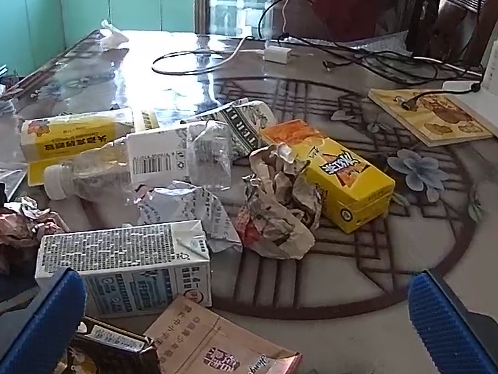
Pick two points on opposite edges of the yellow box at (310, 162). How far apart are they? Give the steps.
Real size ≈ 14.1 cm
Edge pixels: (265, 128), (382, 215)
Apparent size = √((382 − 265)² + (215 − 128)²) = 146 px
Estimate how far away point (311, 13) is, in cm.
117.1
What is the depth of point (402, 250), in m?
0.315
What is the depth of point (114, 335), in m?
0.199
